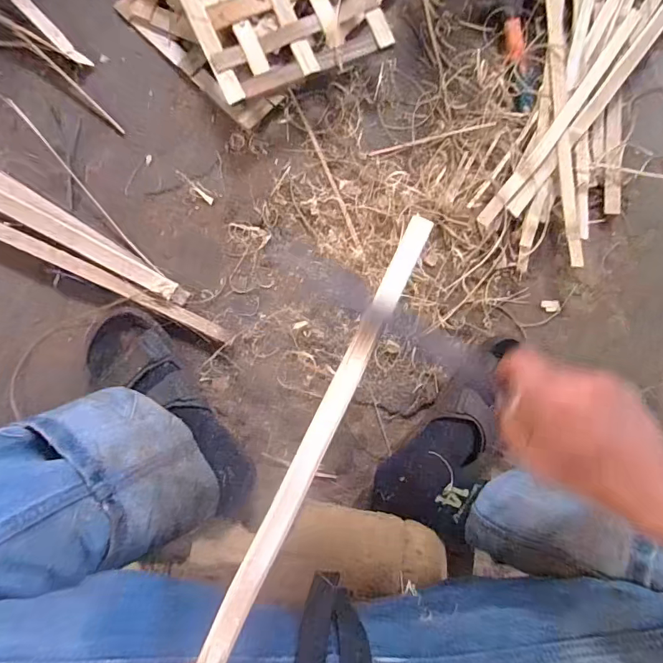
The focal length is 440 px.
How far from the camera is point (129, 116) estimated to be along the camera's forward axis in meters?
0.557

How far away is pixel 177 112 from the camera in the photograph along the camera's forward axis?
0.562 metres

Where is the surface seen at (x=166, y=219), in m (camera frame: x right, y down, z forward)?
(-0.211, -0.146, 0.569)

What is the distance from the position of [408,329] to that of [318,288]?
0.449 feet

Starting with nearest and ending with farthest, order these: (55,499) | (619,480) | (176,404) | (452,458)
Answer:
(619,480) → (55,499) → (176,404) → (452,458)

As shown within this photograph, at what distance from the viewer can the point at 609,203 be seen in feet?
2.023

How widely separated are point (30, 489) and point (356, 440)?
37.6 centimetres

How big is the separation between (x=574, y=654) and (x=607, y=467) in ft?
0.500

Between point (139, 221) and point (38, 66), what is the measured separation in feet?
0.687

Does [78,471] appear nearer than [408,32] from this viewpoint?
Yes

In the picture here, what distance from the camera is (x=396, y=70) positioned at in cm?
57.7

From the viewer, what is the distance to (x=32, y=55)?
0.531 metres

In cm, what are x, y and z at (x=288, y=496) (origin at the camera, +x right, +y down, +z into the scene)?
(-2.6, 10.2, 27.9)

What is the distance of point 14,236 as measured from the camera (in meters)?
0.542

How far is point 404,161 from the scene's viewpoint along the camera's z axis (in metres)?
0.591

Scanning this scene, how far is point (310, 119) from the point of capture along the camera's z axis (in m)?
0.575

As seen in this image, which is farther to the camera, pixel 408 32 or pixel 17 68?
pixel 408 32

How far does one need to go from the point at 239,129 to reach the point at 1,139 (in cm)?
27.9

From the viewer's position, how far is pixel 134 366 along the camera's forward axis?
0.534m

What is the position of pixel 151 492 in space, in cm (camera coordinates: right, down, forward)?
(-15.8, 14.2, 40.4)

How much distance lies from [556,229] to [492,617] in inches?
19.91

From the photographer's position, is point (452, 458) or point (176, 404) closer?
point (176, 404)

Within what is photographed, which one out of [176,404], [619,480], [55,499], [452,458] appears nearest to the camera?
[619,480]
